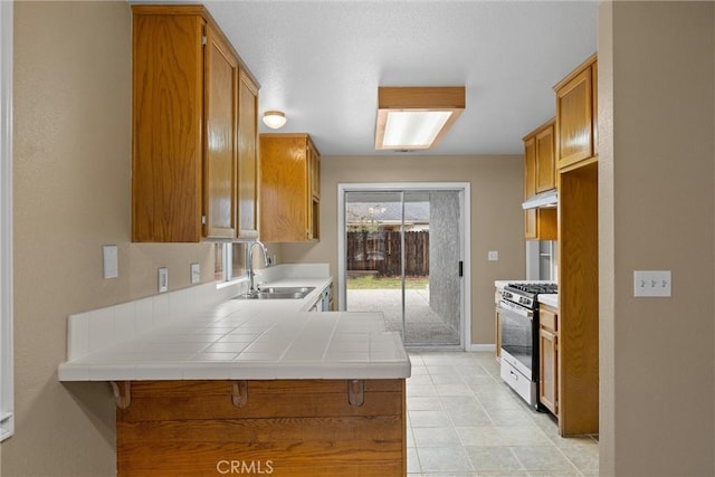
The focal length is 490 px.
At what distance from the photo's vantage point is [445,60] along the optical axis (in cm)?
266

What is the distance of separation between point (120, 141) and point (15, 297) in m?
0.80

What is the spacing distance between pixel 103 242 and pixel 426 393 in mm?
3031

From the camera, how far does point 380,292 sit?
5758 millimetres

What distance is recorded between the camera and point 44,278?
145 centimetres

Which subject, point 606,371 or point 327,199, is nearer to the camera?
point 606,371

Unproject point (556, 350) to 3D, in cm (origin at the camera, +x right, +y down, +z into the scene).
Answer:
(136, 76, 331)

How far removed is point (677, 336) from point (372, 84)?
2097mm

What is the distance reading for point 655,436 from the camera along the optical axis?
2.03 metres

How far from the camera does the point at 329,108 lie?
11.9 feet

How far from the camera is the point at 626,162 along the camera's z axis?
203cm

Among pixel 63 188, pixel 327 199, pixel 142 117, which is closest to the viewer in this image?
pixel 63 188

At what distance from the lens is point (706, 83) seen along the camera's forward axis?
2.03 m

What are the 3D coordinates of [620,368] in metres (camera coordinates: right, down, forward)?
(1.10, 0.54, 2.03)

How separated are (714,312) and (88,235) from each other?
8.04ft

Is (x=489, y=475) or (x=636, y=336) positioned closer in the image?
(x=636, y=336)

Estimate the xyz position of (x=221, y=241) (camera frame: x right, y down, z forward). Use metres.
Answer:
(-0.65, 0.02, 2.35)

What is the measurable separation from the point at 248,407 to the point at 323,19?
1.66m

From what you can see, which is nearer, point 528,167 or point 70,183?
point 70,183

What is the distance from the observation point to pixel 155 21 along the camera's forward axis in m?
2.00

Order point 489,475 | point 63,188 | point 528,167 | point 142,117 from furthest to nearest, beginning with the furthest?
point 528,167 > point 489,475 > point 142,117 > point 63,188

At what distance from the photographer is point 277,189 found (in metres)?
4.55

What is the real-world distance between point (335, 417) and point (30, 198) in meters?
1.23
